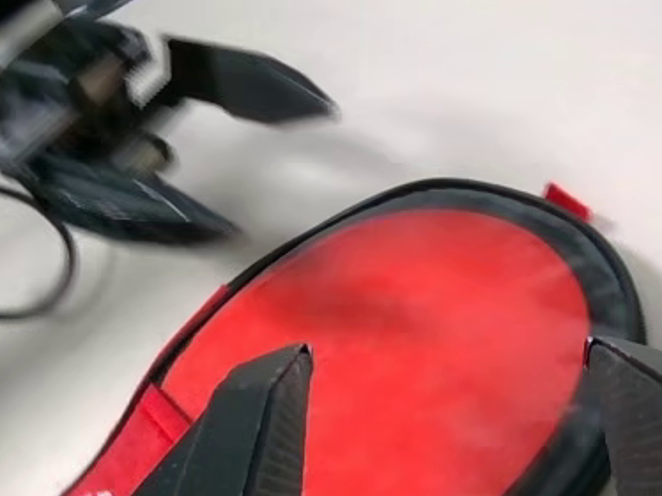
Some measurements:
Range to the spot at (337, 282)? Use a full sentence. Relative to the camera, the spot at (337, 282) sits at a depth of 27.6 centimeters.
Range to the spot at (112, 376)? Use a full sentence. Relative to the camera, the spot at (112, 376) sits at a depth of 31.4 centimeters.
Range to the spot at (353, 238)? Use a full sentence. Relative to the camera, the spot at (353, 238) sits at a depth of 29.1 centimeters.
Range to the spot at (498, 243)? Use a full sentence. Relative to the camera, the spot at (498, 243) sits at a depth of 26.2 centimeters.
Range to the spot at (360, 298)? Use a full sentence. Relative to the camera, the spot at (360, 298) sits at a depth of 26.6 centimeters.
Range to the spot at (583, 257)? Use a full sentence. Relative to the camera, the spot at (583, 257) sits at a depth of 24.5 centimeters.
